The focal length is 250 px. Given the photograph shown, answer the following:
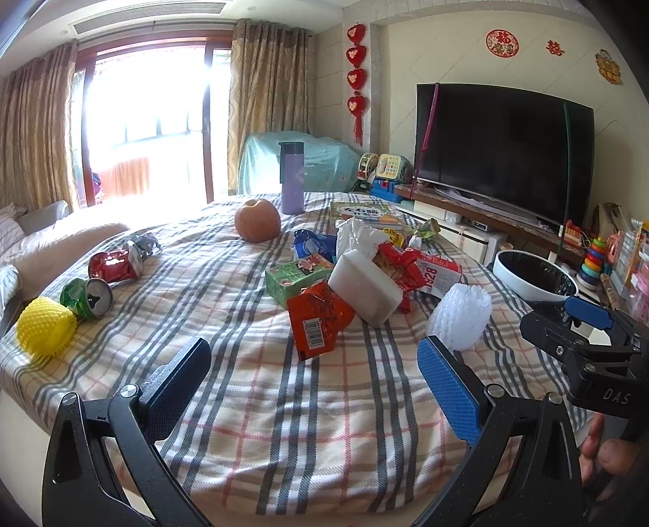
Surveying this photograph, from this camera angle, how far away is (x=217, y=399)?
0.178 m

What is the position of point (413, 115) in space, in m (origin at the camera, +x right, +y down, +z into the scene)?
(0.808, -1.199, 1.605)

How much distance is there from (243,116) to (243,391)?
8.554 feet

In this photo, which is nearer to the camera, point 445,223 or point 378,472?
point 378,472

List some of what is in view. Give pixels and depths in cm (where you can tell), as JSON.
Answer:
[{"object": "stacking-ring toy", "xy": [593, 263]}, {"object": "large television", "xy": [503, 154], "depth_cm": 101.5}, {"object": "plaid cloth", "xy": [284, 405], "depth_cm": 17.8}]

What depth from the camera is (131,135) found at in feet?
8.512

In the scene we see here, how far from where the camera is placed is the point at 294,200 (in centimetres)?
65.1

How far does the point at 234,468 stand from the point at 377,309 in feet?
0.663

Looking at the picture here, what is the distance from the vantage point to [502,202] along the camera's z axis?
111.1cm

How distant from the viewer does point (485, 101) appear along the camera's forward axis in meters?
0.969

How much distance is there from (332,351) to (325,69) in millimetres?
3043

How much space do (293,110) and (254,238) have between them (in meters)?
2.603

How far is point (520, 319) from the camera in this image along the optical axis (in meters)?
0.252

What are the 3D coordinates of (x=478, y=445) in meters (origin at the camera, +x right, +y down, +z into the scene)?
(0.042, 0.045, 0.040)

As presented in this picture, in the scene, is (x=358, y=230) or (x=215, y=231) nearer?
(x=358, y=230)

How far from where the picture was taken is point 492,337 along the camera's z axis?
238mm

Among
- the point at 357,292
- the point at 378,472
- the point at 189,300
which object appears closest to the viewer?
the point at 378,472

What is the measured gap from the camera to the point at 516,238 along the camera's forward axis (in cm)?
112.7
